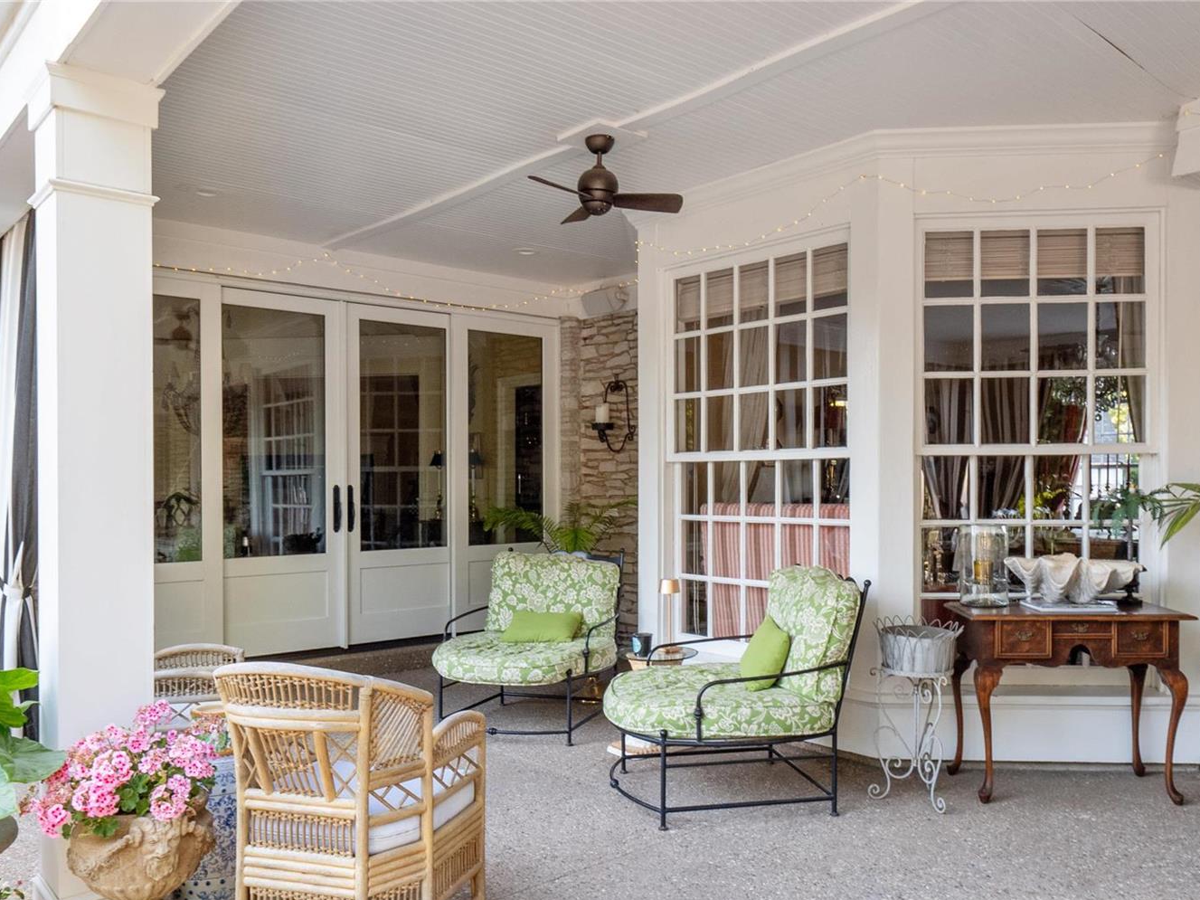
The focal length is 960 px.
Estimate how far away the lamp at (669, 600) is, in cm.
483.0
